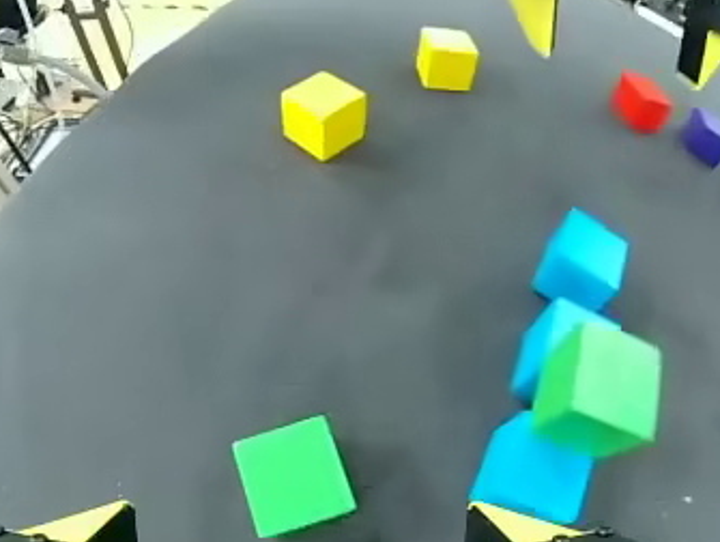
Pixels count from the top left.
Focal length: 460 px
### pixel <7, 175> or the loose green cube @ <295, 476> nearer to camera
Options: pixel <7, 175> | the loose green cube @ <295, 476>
the loose green cube @ <295, 476>

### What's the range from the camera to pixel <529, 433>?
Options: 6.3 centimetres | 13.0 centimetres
13.0 centimetres

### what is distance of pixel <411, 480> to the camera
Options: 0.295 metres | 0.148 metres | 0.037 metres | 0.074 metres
0.148 metres

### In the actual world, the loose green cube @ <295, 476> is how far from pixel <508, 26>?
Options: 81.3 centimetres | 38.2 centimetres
38.2 centimetres

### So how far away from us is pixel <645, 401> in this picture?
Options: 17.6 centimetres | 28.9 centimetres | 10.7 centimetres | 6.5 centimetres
10.7 centimetres

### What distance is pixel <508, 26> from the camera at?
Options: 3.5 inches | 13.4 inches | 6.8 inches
13.4 inches

